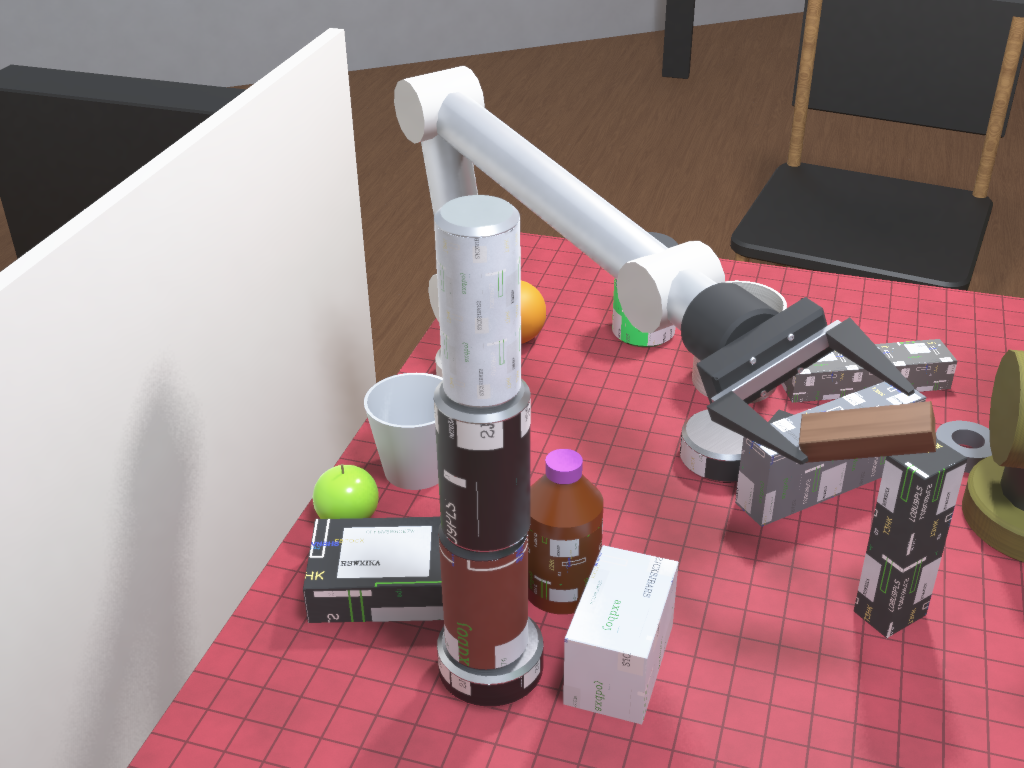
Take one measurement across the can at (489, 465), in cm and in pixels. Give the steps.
Real size ≈ 6.4 cm
Edge pixels: (438, 466), (530, 465)
Apparent size = √((530 − 438)² + (466 − 465)²) = 92 px
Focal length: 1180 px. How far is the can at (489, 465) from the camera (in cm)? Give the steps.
Distance = focal length × real size ÷ apparent size = 1180 × 6.4 ÷ 92 = 82.1 cm
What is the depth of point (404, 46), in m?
4.387
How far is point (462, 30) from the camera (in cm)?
443.1
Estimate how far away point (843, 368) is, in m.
1.256
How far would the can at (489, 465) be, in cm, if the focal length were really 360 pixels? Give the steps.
Distance = focal length × real size ÷ apparent size = 360 × 6.4 ÷ 92 = 25.0 cm
